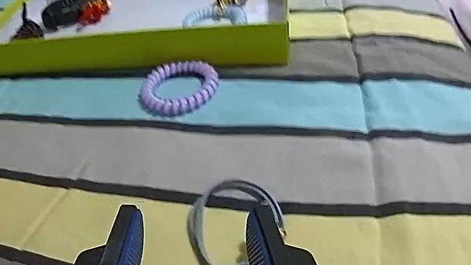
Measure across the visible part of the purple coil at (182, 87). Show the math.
True span ≈ 5.3 cm
Opposite edges: (139, 98), (218, 78)
Apparent span = √((218 - 139)² + (98 - 78)²) = 81 px
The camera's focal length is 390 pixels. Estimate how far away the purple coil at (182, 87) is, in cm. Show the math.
Distance from the camera = focal length × true span / apparent span = 390 × 5.3 / 81 = 25.5 cm
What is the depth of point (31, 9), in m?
0.397
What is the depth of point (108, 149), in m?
0.227
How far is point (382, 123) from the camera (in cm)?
20.6
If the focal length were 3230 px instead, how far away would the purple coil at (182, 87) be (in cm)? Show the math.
Distance from the camera = focal length × true span / apparent span = 3230 × 5.3 / 81 = 211.3 cm
